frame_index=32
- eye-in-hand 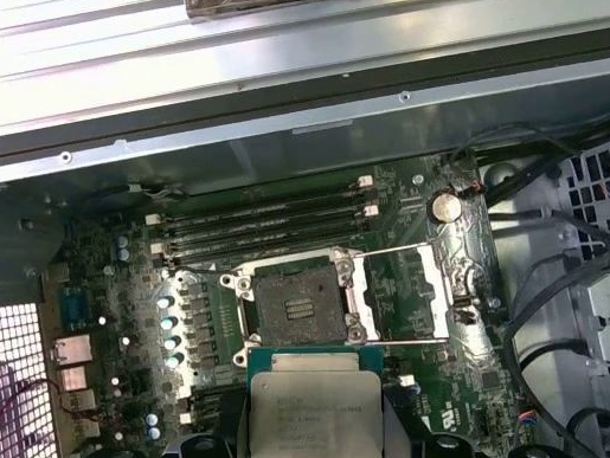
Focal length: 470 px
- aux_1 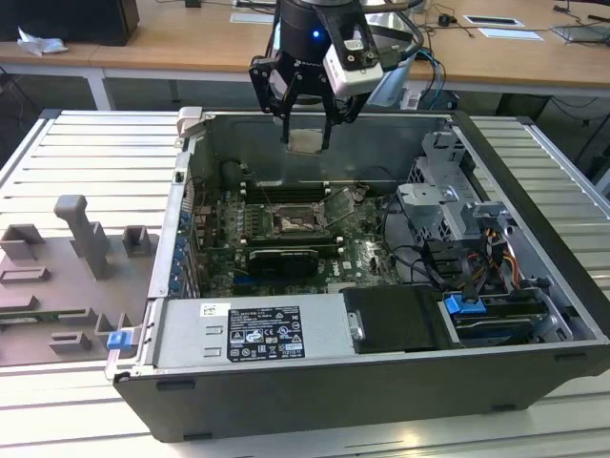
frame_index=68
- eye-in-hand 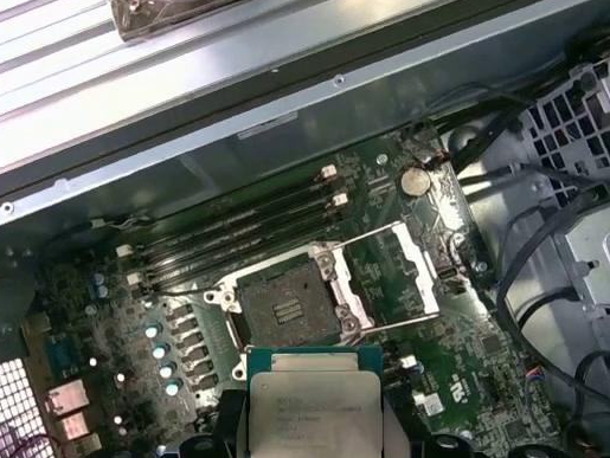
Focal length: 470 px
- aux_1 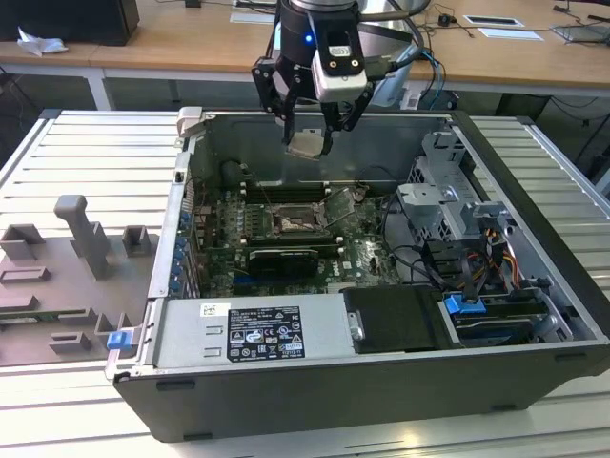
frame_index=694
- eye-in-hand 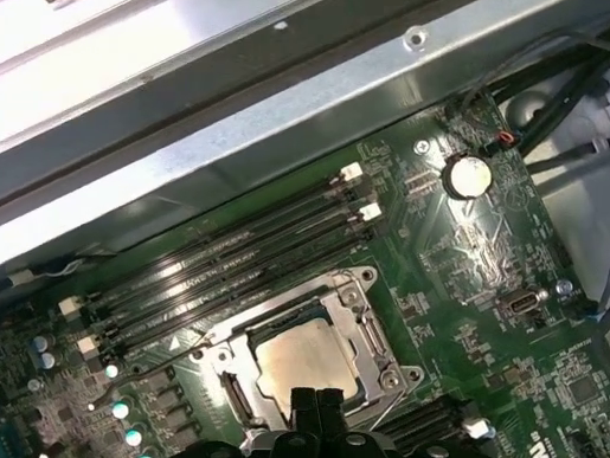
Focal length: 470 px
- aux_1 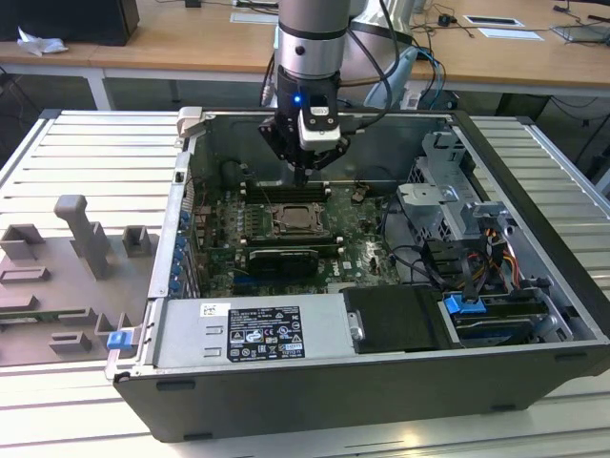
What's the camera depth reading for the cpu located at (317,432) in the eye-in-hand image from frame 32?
15.2 centimetres

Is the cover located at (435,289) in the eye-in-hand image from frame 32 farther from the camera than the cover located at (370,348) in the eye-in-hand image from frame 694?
yep

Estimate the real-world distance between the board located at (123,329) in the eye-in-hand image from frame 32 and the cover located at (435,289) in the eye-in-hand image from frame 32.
22.0 centimetres

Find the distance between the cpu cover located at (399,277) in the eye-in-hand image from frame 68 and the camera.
32.6 centimetres

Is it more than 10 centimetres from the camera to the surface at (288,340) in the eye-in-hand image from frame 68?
yep

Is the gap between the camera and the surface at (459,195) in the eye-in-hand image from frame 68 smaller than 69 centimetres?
yep

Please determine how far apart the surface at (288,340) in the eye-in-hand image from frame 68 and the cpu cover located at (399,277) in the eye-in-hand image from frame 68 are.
8.7 centimetres

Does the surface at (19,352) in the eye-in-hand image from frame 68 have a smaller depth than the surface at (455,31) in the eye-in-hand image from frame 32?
yep

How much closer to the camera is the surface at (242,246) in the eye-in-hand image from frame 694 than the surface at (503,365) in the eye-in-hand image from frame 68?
9.1 centimetres

